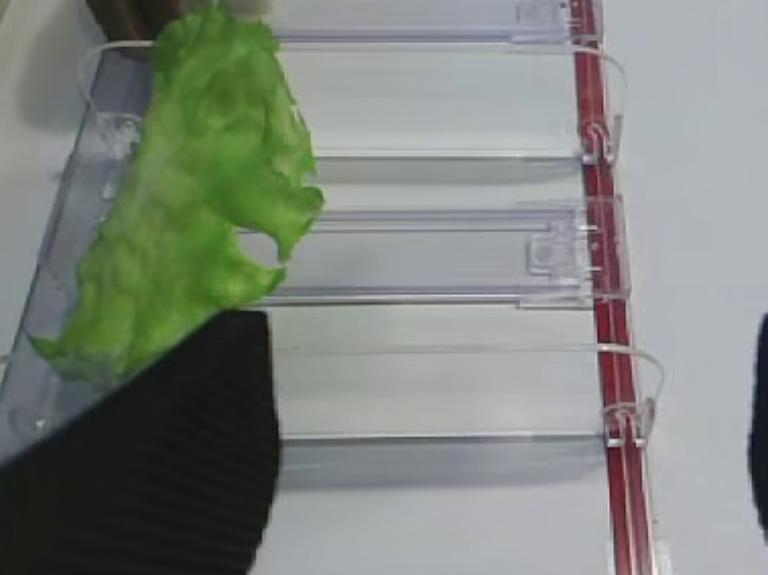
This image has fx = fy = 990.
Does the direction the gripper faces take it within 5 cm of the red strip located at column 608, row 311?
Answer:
No.
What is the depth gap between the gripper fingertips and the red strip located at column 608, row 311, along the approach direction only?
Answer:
17.2 cm in the pointing direction.
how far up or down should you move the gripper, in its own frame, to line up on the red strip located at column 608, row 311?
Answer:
Move 9.5 cm down.
